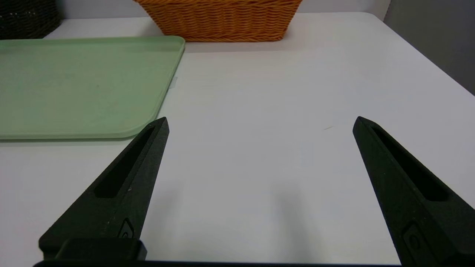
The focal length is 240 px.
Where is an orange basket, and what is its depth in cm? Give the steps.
Pixel: (205, 20)
Edge pixels: (154, 20), (290, 20)
Size in the image = 290 − 154 = 136 px
Actual size ≈ 23.7 cm
Depth = focal length × actual size ÷ size in the image = 240 × 23.7 ÷ 136 = 41.8 cm
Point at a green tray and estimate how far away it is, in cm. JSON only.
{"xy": [84, 85], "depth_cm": 34.8}
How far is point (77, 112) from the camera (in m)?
0.30
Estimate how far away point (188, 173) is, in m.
0.23
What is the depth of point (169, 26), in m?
0.43
